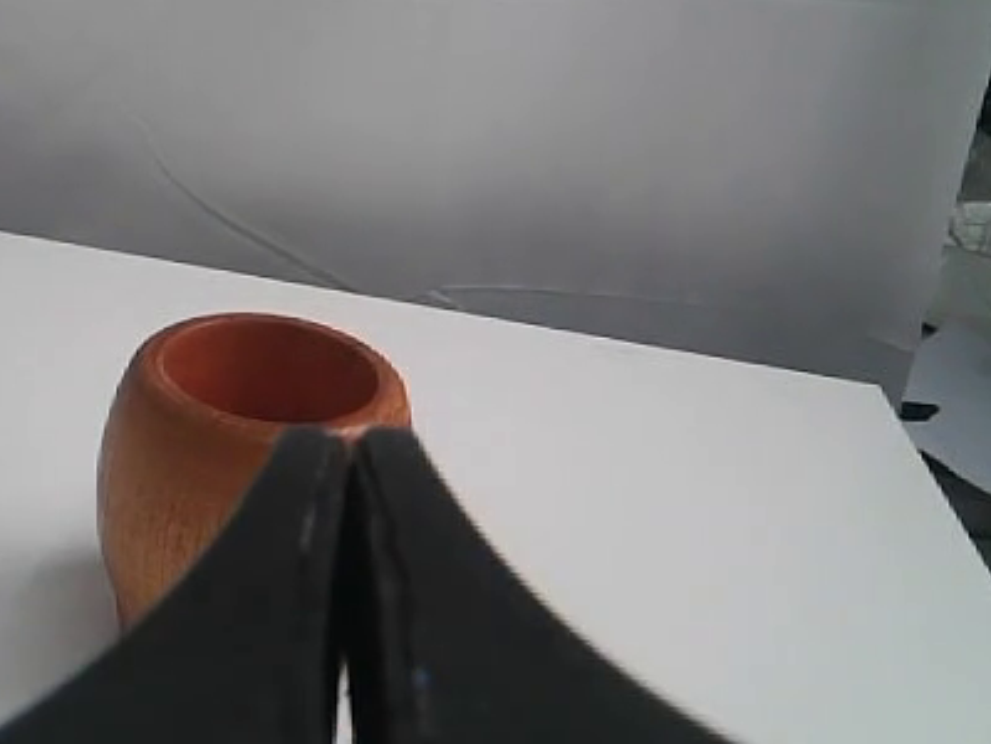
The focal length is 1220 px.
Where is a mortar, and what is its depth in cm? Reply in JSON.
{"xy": [209, 440], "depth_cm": 36.4}
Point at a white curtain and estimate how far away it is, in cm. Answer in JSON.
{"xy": [533, 13], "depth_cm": 75.9}
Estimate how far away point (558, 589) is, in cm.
49.4
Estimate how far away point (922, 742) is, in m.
0.439
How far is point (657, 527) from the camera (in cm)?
54.8
